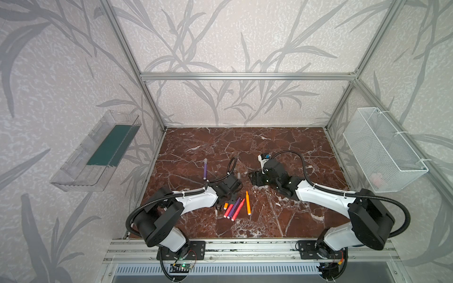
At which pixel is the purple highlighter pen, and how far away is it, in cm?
(205, 173), 99.1 cm
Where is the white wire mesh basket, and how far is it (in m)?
(392, 164), 0.624 m
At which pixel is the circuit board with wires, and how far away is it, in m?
(174, 268), 0.727 m
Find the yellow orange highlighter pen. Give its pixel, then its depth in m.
(248, 201), 0.884 m
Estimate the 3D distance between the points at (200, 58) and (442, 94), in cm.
98.6
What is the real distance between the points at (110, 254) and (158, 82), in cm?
87.7
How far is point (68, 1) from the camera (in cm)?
58.0
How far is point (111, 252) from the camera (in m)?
0.765
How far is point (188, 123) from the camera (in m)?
1.258
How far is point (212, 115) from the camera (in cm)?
121.5
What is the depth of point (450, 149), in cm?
56.5
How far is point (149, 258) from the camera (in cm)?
73.4
